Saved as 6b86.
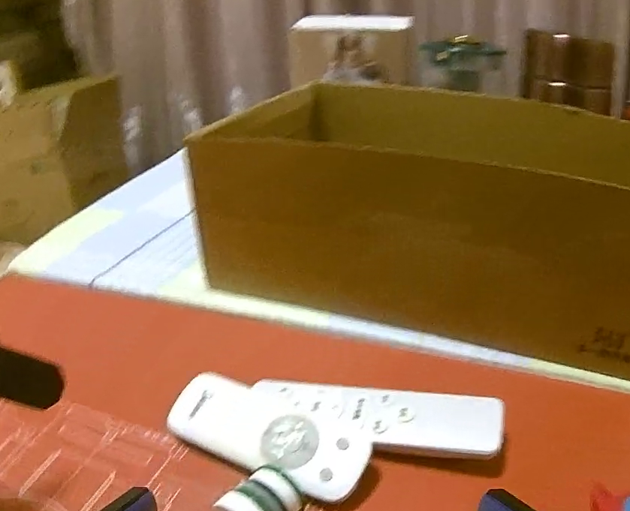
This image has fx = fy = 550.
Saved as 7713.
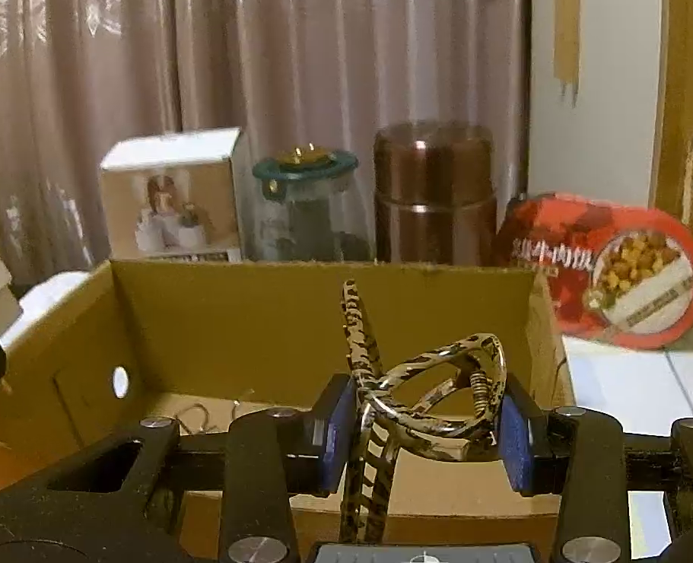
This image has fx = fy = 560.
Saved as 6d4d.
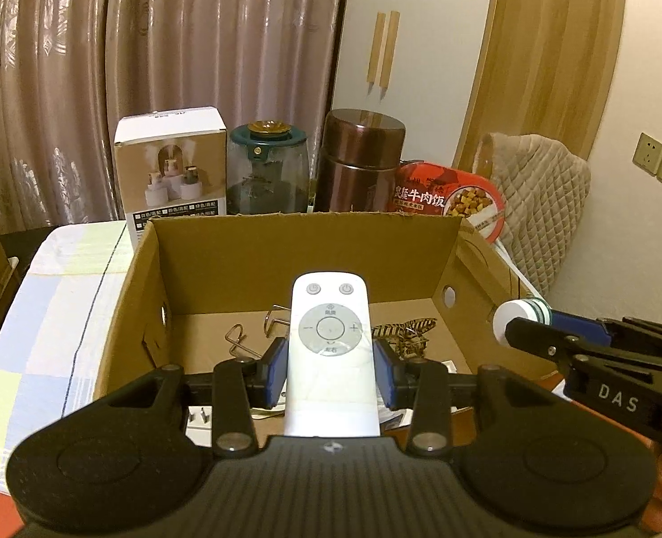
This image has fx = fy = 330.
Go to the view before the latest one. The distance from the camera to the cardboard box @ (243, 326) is 43 centimetres.
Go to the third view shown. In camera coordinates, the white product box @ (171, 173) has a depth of 34 centimetres.
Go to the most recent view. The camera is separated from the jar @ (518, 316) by 18 centimetres.
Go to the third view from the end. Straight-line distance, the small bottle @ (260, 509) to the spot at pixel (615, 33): 150 centimetres.
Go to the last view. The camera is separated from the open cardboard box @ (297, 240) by 33 centimetres.
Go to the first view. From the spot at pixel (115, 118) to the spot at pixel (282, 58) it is 57 centimetres.
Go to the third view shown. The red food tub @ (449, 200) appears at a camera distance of 50 centimetres.
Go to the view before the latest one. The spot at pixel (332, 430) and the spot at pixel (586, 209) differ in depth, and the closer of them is the spot at pixel (332, 430).
